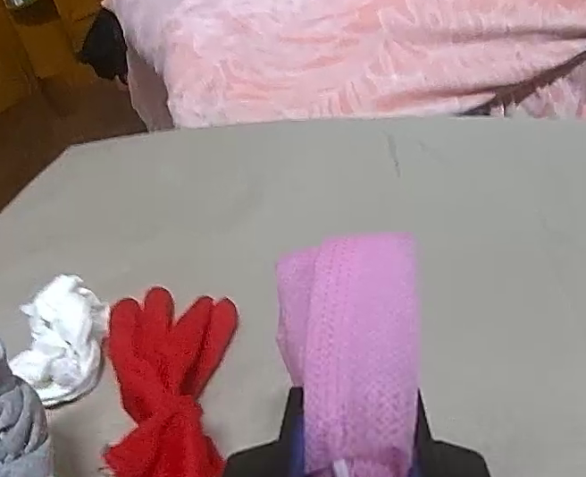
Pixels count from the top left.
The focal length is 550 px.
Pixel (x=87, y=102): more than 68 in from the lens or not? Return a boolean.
True
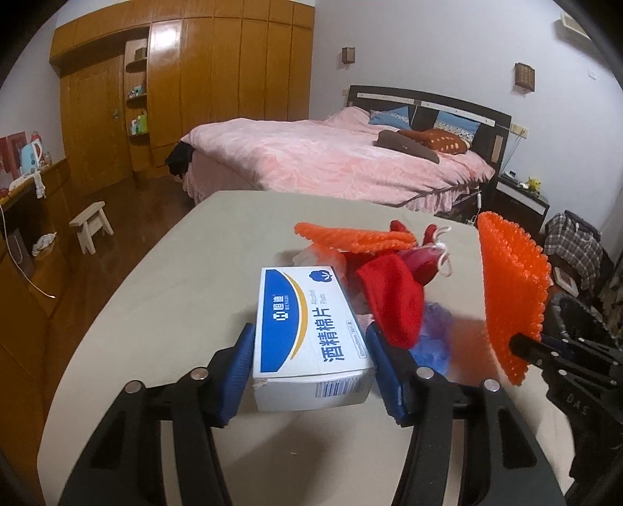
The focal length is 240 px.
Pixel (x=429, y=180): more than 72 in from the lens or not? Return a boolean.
False
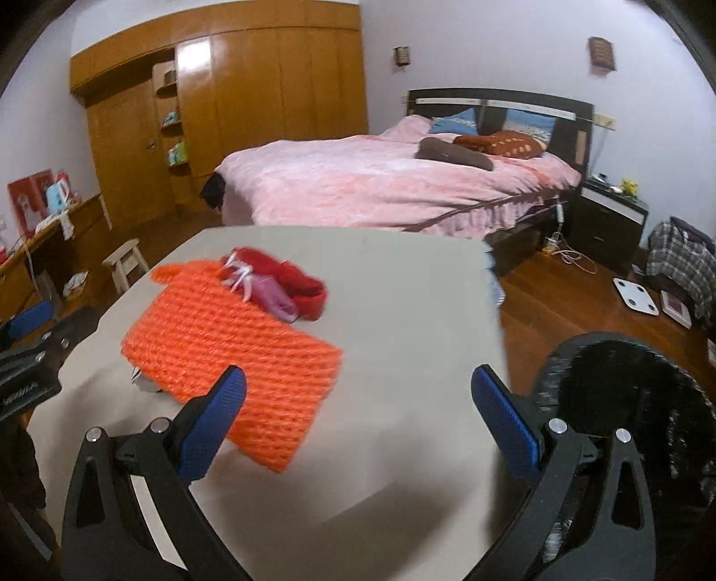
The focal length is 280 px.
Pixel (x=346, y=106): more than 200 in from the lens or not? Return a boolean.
False
